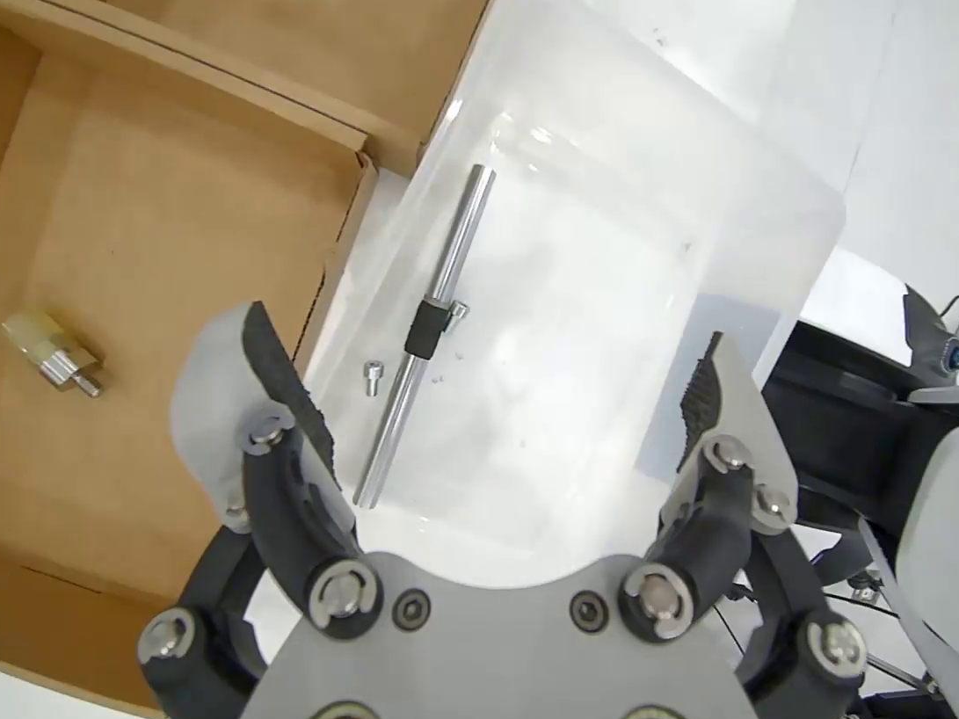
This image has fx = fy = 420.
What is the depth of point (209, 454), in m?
0.080
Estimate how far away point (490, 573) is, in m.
0.293
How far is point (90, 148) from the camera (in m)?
0.228
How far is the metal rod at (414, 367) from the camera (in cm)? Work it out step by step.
Actual span ≈ 23.4 cm
Endpoints: (361, 506), (490, 168)
Span in pixels = sqrt((490 - 361)^2 + (506 - 168)^2) = 362 px
Distance from the camera = focal length * actual span / span in pixels = 420 * 23.4 / 362 = 27.1 cm
